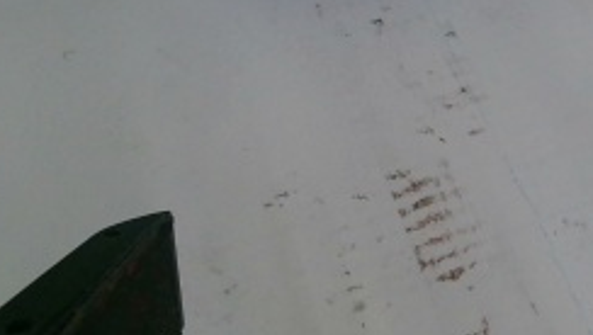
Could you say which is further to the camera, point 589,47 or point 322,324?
point 589,47

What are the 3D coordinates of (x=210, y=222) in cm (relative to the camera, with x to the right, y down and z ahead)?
(-4.6, 3.0, 29.7)

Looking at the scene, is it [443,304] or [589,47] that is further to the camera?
[589,47]

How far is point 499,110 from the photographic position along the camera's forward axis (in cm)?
33.1

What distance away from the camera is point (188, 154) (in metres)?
0.32

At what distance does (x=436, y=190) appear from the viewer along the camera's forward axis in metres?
0.30

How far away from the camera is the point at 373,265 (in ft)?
0.93

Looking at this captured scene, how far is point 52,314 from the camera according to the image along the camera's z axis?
6.6cm

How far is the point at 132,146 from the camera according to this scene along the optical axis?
32.0 centimetres

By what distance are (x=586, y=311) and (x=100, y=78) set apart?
0.32 metres

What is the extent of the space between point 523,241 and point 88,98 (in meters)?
0.27

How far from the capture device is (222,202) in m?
0.30

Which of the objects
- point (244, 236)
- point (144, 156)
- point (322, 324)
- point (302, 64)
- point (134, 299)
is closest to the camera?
point (134, 299)

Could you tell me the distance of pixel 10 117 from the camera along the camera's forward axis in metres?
0.33

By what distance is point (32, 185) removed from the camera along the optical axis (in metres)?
0.31

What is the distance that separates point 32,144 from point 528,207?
0.29 metres

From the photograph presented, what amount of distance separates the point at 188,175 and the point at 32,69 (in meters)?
0.12

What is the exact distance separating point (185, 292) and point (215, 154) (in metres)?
0.08

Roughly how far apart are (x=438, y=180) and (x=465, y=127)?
0.04m

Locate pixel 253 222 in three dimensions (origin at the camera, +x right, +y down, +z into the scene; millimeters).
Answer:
(-22, 31, 297)

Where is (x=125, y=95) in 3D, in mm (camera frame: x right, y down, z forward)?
(-101, -42, 337)

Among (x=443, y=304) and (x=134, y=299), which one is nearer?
(x=134, y=299)

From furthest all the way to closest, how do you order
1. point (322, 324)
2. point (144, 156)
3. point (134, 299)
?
point (144, 156), point (322, 324), point (134, 299)
